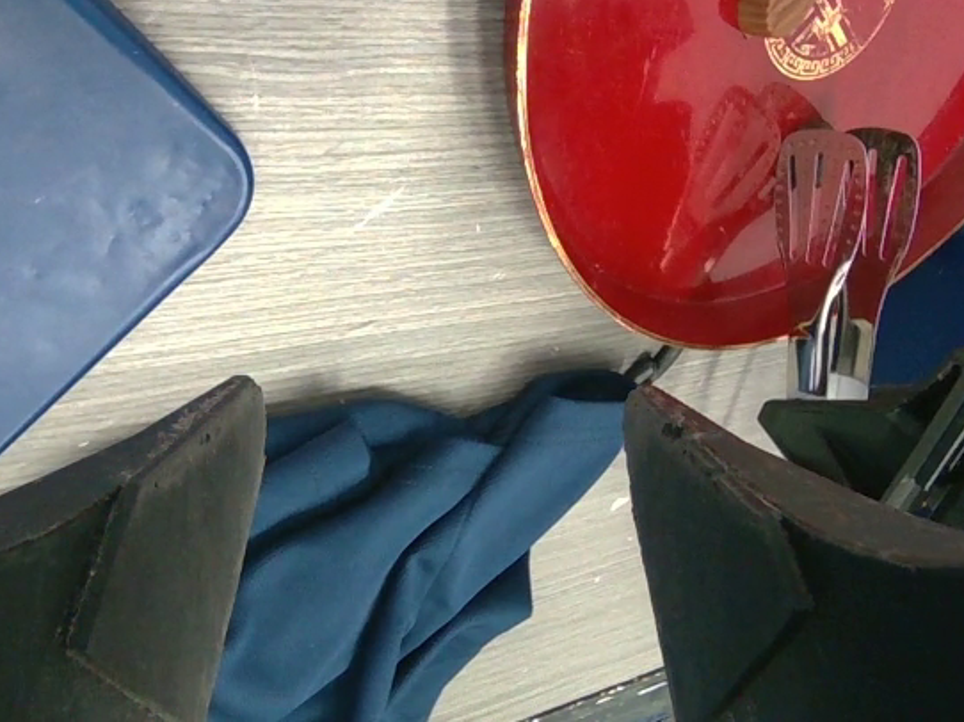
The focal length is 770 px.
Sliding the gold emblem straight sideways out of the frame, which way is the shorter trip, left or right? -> right
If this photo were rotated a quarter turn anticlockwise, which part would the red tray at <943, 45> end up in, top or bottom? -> top
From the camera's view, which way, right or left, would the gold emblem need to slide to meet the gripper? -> left
